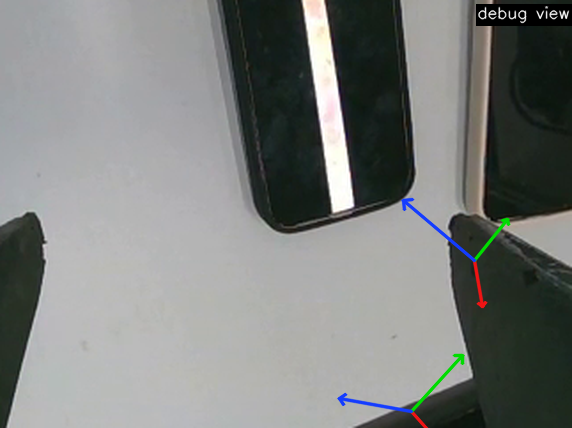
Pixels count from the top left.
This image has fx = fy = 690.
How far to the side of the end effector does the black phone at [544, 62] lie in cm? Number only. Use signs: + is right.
+14.1
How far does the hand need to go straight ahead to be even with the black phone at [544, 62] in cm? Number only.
15.9
